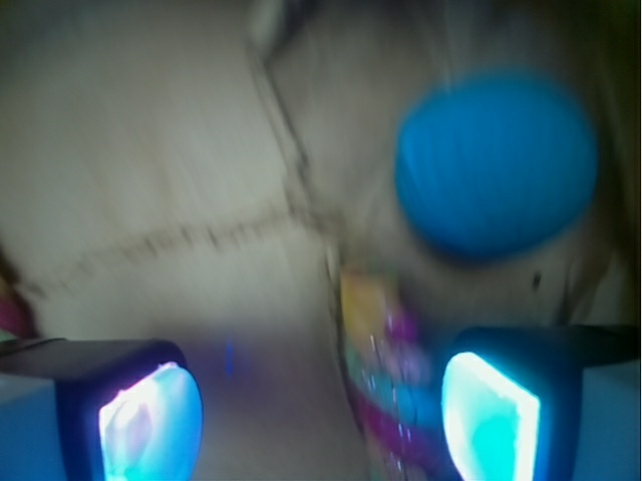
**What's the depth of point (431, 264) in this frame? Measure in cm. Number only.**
8.9

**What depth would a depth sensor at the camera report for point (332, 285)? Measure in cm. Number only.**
8.9

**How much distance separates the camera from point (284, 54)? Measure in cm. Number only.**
8.8

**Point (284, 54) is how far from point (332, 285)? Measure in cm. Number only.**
6.4

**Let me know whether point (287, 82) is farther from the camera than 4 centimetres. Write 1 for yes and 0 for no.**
1

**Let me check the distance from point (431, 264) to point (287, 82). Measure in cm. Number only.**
6.3

